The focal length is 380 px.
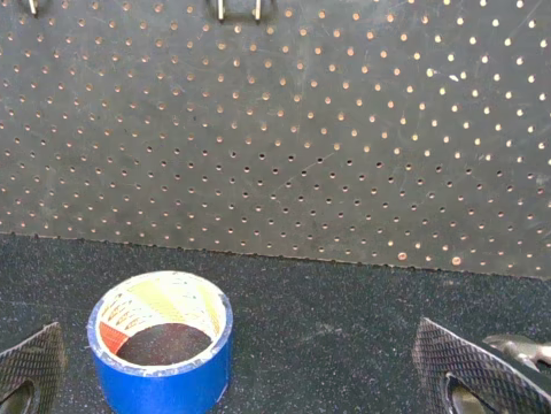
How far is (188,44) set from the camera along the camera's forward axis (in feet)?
0.967

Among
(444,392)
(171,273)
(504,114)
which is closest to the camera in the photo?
(444,392)

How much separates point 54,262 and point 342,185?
28.2 cm

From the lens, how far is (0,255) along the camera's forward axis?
0.343 meters

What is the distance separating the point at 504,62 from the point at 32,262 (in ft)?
1.435

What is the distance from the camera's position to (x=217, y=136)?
32.7 centimetres

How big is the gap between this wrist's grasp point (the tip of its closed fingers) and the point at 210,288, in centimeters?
16.7

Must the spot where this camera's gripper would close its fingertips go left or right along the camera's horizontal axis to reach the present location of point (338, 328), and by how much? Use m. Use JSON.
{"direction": "right", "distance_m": 0.059}

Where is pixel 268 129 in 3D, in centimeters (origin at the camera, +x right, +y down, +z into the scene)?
(-0.7, -6.6, 32.3)

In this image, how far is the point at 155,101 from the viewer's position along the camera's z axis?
1.033ft

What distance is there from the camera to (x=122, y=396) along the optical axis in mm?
212

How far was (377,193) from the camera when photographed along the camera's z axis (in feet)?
1.140

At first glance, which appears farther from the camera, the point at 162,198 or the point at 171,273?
the point at 162,198

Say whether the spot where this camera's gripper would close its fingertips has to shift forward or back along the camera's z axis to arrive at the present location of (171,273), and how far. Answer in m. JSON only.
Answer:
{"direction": "forward", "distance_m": 0.168}

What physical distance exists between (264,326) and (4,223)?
11.71 inches

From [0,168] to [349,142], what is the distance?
334mm

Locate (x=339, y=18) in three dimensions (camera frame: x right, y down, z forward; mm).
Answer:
(47, -140, 286)

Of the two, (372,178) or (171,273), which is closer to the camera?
(171,273)

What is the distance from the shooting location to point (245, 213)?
0.359 meters

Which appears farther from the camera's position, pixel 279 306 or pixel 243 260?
pixel 243 260

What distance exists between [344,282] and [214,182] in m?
0.152

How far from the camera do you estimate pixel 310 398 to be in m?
0.251

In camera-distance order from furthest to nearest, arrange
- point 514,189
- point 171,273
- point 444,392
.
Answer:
point 514,189 > point 171,273 > point 444,392

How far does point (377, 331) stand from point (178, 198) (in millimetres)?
210

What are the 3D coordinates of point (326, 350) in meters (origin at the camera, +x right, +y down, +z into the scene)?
(0.038, 0.108, 0.286)

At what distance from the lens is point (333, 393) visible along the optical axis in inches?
10.07

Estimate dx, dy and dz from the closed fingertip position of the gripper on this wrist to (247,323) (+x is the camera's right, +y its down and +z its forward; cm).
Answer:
(-1.4, 6.2, 20.3)
